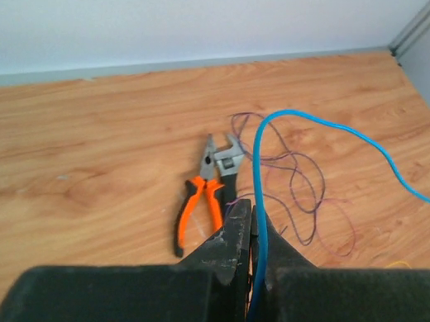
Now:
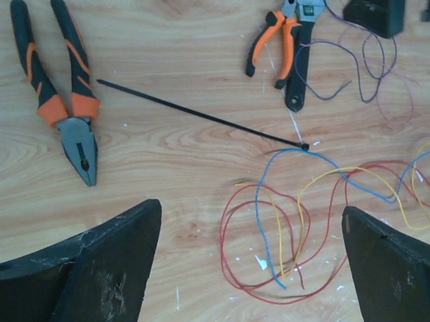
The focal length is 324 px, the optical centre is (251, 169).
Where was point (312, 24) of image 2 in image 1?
[235, 175]
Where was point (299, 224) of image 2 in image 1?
out of view
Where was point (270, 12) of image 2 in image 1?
[189, 181]
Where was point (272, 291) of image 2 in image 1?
out of view
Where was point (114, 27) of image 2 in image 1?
[7, 248]
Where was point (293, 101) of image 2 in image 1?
hidden
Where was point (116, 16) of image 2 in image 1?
[8, 233]
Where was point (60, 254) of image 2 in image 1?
on the gripper
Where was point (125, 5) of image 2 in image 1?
[19, 216]
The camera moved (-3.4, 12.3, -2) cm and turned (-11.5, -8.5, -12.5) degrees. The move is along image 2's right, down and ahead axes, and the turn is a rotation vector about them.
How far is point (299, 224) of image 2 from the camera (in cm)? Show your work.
Same point in image 1: out of view, so can't triangulate
Estimated depth ~ 37.3 cm
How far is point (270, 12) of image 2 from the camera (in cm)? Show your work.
Same point in image 1: (189, 181)
Lens distortion: small
With the camera's turn undone = (189, 181) rotated by (11.5, 8.5, 12.5) degrees = (243, 108)
Disparity in y = 108 - 12 = 96 px
Pixels from centre = 108 - 169 = -61 px
Depth = (focal length * move down - pixels from centre * move ahead) / disparity = (324 * 12.3 - (-61) * (-2)) / 96 = (3985.2 - 122) / 96 = 3863.2 / 96 = 40.2 cm
